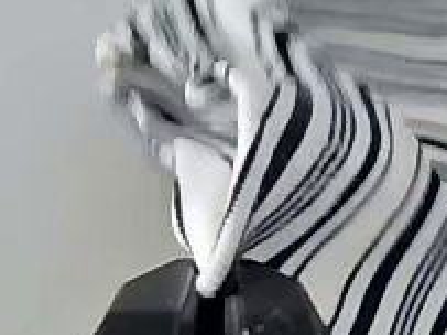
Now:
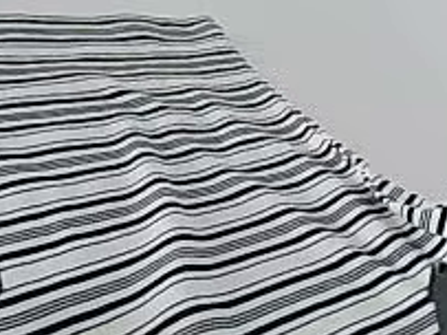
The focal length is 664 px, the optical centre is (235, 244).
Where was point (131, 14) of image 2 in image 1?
out of view
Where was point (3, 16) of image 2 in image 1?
out of view
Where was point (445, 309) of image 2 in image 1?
on the gripper
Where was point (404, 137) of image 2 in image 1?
out of view
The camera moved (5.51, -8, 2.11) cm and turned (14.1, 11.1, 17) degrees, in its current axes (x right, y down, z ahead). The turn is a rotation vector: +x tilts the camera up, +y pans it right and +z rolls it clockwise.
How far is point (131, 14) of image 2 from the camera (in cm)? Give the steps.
Match in image 1: out of view, so can't triangulate
Depth: about 45.2 cm
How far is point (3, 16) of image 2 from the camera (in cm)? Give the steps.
Match in image 1: out of view, so can't triangulate
Depth: about 38.7 cm
